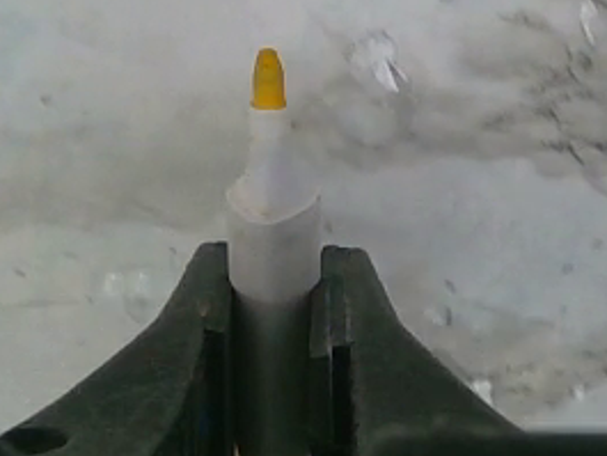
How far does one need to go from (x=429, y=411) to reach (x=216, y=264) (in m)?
0.06

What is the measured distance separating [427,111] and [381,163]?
1.4cm

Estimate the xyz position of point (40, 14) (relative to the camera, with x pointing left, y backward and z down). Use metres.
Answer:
(0.050, -0.169, -0.040)

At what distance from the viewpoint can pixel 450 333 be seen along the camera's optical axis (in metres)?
0.18

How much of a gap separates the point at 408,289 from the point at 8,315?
8.1 centimetres

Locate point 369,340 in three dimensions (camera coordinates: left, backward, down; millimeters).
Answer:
(-7, -102, 12)

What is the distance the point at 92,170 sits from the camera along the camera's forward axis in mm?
177

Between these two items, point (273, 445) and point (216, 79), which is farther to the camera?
point (216, 79)

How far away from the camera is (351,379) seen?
0.09m

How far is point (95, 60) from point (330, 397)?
0.335 feet

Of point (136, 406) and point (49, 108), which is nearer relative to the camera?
point (136, 406)

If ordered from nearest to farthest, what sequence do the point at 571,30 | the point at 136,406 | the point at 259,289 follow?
the point at 136,406, the point at 259,289, the point at 571,30

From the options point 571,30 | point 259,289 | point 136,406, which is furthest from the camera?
point 571,30

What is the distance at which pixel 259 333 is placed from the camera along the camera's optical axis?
0.12m

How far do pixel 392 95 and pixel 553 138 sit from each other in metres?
0.03

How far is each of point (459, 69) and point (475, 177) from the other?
2.1 centimetres

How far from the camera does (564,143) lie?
0.567 feet

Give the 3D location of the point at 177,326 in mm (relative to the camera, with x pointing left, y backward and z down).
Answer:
(15, -107, 11)

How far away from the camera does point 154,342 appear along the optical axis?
0.336 ft

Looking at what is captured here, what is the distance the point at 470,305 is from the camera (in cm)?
18.3

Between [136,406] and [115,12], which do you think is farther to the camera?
[115,12]

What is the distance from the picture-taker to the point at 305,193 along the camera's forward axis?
12.9cm

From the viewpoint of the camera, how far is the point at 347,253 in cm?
14.1
